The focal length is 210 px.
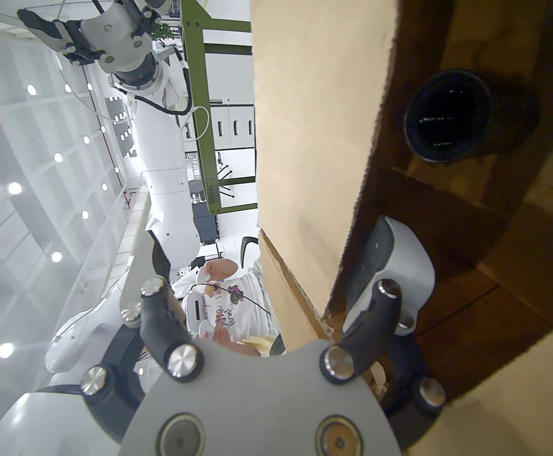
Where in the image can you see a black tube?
[449, 116]

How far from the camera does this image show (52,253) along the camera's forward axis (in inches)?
158.43

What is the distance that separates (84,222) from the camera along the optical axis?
16.019 feet

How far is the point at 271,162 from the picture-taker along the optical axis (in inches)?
5.82

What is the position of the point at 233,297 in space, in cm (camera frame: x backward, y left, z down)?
(-84.1, 15.3, 32.3)

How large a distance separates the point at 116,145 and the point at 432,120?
7763 millimetres

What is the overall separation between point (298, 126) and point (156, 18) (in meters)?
0.248

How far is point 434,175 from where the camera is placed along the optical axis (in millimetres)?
181

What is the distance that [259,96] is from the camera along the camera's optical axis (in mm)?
139

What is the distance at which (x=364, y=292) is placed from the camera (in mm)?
78

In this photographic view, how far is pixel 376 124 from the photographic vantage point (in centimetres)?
6.4

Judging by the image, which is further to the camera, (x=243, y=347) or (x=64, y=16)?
(x=243, y=347)

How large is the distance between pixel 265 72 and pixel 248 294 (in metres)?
0.846

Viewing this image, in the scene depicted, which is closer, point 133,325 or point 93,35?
point 133,325

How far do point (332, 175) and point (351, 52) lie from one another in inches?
1.73

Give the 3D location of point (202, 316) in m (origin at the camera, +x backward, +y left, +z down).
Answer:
(-0.771, 0.258, 0.369)

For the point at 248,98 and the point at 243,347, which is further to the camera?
the point at 248,98

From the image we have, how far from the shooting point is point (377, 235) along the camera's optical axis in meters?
0.090
